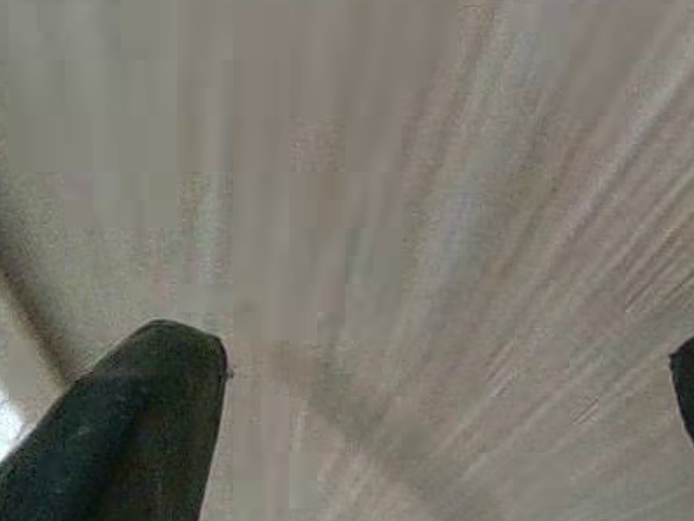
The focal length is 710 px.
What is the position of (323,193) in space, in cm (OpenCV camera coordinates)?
(-0.4, -1.0, 11.1)

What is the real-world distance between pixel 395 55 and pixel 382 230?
0.033 m

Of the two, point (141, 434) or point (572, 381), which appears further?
point (572, 381)

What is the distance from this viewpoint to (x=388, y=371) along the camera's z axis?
0.157 metres

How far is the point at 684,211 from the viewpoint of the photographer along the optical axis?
97 mm

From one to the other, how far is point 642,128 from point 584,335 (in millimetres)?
49

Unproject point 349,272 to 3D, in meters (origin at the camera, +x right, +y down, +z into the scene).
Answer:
(0.001, 0.002, 0.127)

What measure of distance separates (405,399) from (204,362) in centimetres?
8.4

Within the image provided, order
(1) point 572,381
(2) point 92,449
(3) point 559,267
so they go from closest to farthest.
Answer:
(2) point 92,449
(3) point 559,267
(1) point 572,381

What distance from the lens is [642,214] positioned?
9.9 cm

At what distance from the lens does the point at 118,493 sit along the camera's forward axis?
0.065 m

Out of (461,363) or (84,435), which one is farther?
(461,363)

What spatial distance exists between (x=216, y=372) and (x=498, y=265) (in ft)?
0.158

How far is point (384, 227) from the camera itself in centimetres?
11.4

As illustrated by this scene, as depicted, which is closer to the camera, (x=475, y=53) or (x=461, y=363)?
(x=475, y=53)

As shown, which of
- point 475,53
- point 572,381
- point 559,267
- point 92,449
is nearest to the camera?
point 92,449

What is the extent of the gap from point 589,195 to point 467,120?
2.1 cm

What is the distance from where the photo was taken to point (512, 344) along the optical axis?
13.6 cm

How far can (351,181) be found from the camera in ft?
0.354

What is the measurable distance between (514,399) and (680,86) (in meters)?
0.090

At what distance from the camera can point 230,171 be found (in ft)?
0.366

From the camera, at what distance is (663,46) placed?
0.081 meters

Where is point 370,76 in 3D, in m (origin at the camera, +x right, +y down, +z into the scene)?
(0.003, -0.023, 0.093)
